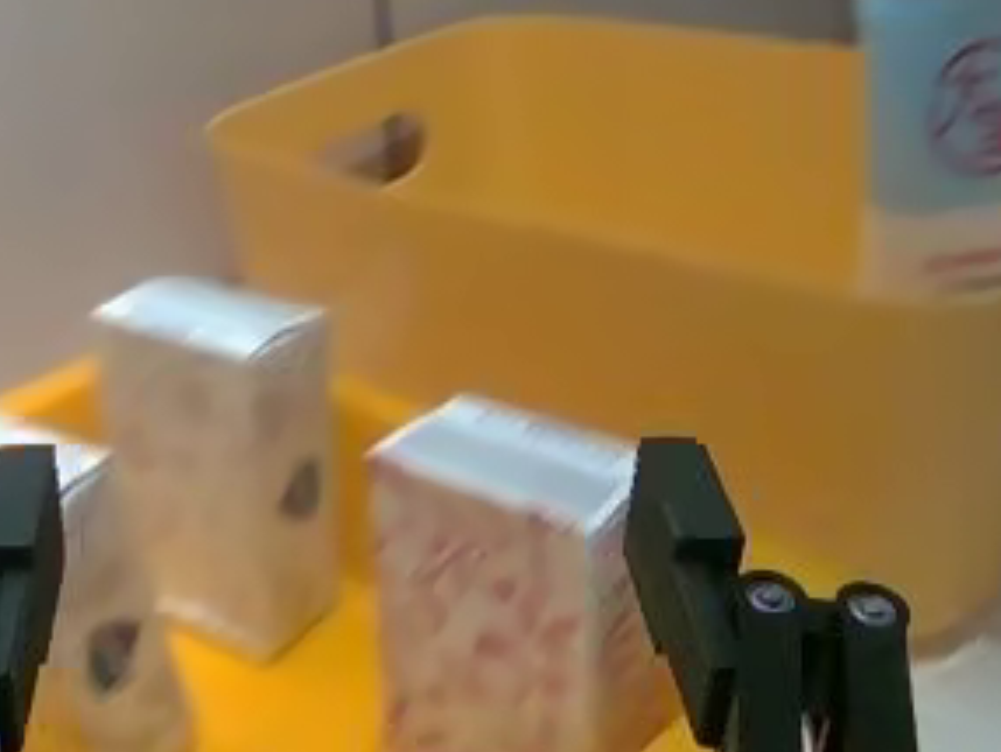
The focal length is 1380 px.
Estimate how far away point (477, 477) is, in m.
0.303
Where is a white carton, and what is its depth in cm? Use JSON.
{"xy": [215, 369], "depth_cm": 37.8}
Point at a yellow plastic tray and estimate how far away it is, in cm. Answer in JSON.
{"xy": [309, 708], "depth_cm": 38.5}
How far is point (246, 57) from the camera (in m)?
0.553
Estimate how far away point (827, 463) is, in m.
0.370
